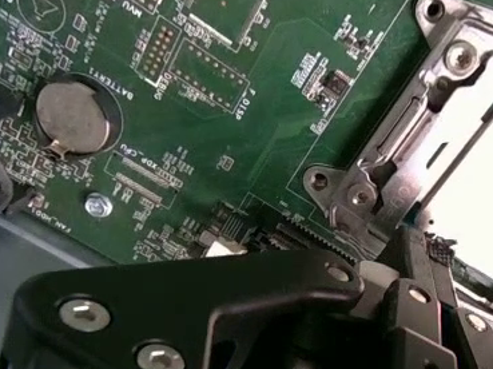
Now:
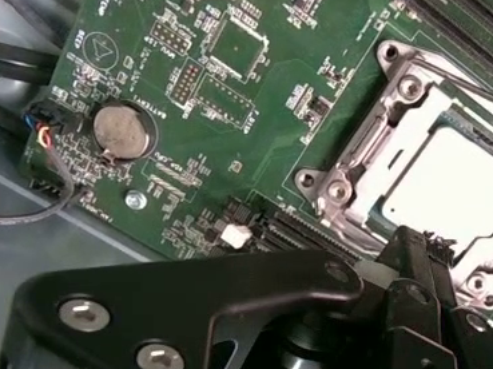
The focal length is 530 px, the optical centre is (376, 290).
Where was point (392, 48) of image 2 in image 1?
[435, 4]
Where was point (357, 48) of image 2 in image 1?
[388, 3]
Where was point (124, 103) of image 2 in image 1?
[77, 79]
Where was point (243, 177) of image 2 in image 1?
[236, 176]
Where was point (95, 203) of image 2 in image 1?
[47, 209]
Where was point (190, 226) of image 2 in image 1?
[169, 239]
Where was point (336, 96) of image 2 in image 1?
[358, 70]
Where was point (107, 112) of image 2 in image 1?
[53, 91]
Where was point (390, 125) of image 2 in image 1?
[431, 109]
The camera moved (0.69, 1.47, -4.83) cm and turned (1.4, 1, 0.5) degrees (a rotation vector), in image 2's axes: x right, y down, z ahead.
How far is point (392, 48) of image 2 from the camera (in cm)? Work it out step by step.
In image 1: (435, 4)
Lens distortion: small
Corrected for the turn = (435, 4) rotated by (-1.4, -1, -0.5) degrees = (423, 21)
Shift in x = 423 - 392 = 31 px
Pixels from centre = 423 - 376 = 47 px
Depth = (focal length · move right - pixels from centre · move ahead) / shift = (530 · 0.69 - 47 · (-4.83)) / 31 = (365.7 - (-227.01)) / 31 = 592.71 / 31 = 19.1 cm
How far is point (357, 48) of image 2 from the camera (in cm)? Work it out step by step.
In image 1: (388, 3)
Lens distortion: small
Corrected for the turn = (388, 3) rotated by (-1.4, -1, -0.5) degrees = (376, 20)
Shift in y = 20 - 48 = -28 px
Pixels from centre = 20 - 290 = -270 px
Depth = (focal length · move down - pixels from centre · move ahead) / shift = (530 · 1.47 - (-270) · (-4.83)) / (-28) = (779.1 - 1304.1) / (-28) = -525 / (-28) = 18.8 cm
